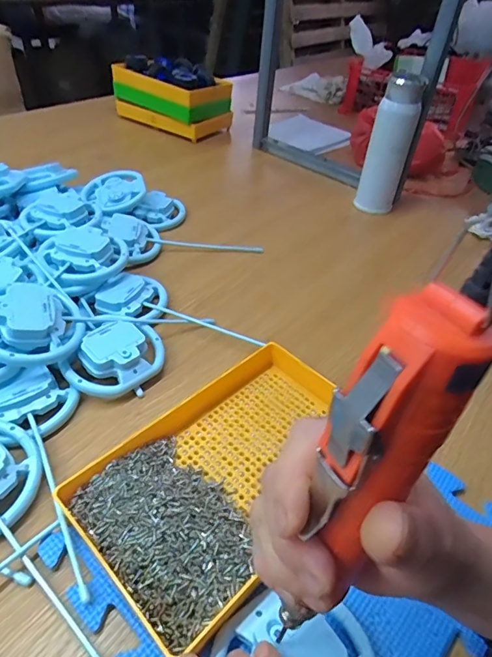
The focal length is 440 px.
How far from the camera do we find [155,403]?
446mm

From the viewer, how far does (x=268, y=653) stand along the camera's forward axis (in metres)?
0.258

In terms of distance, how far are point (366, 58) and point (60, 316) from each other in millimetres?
1362

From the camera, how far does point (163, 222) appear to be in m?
0.700

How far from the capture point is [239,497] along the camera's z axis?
14.08 inches

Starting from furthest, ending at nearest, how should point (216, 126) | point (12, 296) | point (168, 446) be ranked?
point (216, 126) → point (12, 296) → point (168, 446)

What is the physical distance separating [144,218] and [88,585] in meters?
0.528

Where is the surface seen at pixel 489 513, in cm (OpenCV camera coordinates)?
(20.8, 15.8, 37.8)

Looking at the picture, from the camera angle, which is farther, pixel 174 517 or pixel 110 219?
pixel 110 219

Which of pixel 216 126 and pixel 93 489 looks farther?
pixel 216 126

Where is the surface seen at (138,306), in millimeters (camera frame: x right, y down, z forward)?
(-128, -27, 529)

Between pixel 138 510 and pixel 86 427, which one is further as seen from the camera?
pixel 86 427

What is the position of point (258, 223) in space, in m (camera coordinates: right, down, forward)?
(0.024, -0.204, 0.865)

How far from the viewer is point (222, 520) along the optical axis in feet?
1.077

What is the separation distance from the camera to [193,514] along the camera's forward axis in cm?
32.2

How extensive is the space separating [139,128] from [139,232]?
22.38 inches

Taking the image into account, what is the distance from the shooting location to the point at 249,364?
0.457 metres

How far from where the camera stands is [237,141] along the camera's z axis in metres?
1.085

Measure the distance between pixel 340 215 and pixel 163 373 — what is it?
495 mm

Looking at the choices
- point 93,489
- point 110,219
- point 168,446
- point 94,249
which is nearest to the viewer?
point 93,489

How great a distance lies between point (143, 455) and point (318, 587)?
0.736 feet

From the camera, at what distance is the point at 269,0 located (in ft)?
2.741

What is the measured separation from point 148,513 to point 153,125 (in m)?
0.972
